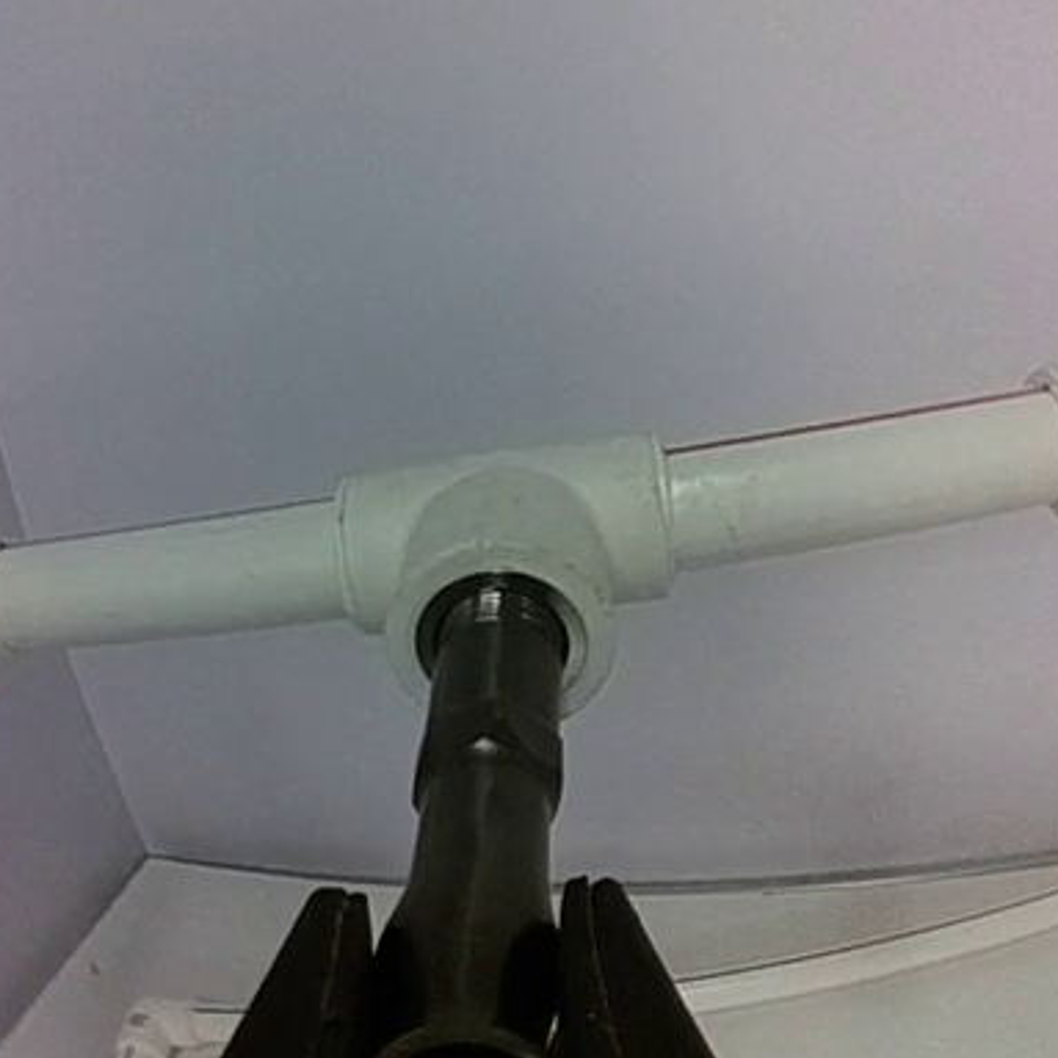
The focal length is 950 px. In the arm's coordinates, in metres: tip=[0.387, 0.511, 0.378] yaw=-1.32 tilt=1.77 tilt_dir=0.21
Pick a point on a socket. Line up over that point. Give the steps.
Socket: at (504, 581)
Spot straight below the gripper: (471, 927)
Gap right in the picture ≈ 0.008 m
Gap up in the picture ≈ 0.065 m
Picture right, in the arm's axes = (cos(yaw), sin(yaw)) = (cos(-1.32), sin(-1.32)) = (0.248, -0.969)
Picture up, in the arm's axes = (-sin(yaw), cos(yaw)) = (0.969, 0.248)
Move = gap right * picture right + gap up * picture up = 0.008 * (0.248, -0.969) + 0.065 * (0.969, 0.248) = (0.065, 0.008) m
Goal = tip + move = (0.387, 0.511) + (0.065, 0.008) = (0.452, 0.519) m
Length of the move = sqrt(0.065^2 + 0.008^2) = 0.065 m
Already lined up (within 0.02 m)? 0.065 >= 0.02, so no
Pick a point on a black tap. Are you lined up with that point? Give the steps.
Black tap: at (490, 774)
Spot straight below the gripper: (471, 927)
Gap right in the picture ≈ 0.004 m
Gap up in the picture ≈ 0.016 m
Picture right, in the arm's axes = (cos(yaw), sin(yaw)) = (cos(-1.32), sin(-1.32)) = (0.248, -0.969)
Picture up, in the arm's axes = (-sin(yaw), cos(yaw)) = (0.969, 0.248)
Move = gap right * picture right + gap up * picture up = 0.004 * (0.248, -0.969) + 0.016 * (0.969, 0.248) = (0.016, 0.000) m
Goal = tip + move = (0.387, 0.511) + (0.016, 0.000) = (0.403, 0.511) m
Length of the move = sqrt(0.016^2 + 0.000^2) = 0.016 m
Lined up (within 0.02 m)? 0.016 < 0.02, so yes
